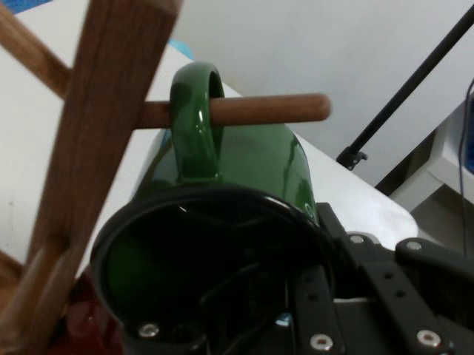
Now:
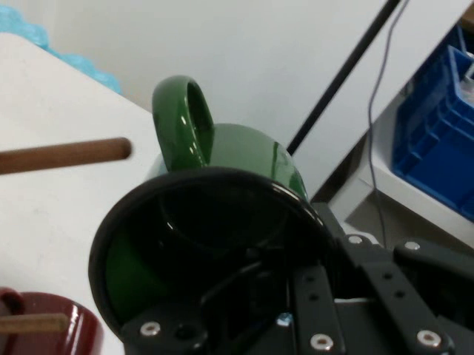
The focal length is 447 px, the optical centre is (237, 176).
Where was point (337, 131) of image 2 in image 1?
[410, 119]
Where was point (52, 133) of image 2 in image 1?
hidden
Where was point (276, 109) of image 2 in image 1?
[345, 93]
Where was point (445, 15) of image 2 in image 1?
out of view
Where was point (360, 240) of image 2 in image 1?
on the gripper
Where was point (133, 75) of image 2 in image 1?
[200, 49]
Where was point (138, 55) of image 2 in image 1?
[207, 28]
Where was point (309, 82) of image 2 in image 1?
[386, 65]
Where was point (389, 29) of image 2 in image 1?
out of view
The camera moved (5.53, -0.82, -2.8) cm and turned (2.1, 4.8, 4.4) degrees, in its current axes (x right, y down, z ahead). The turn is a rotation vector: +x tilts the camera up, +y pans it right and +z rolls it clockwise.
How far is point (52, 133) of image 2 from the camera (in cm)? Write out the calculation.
In image 1: hidden, so can't triangulate
Depth ~ 56.8 cm
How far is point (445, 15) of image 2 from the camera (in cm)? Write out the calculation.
In image 1: out of view, so can't triangulate
Depth ~ 89.5 cm
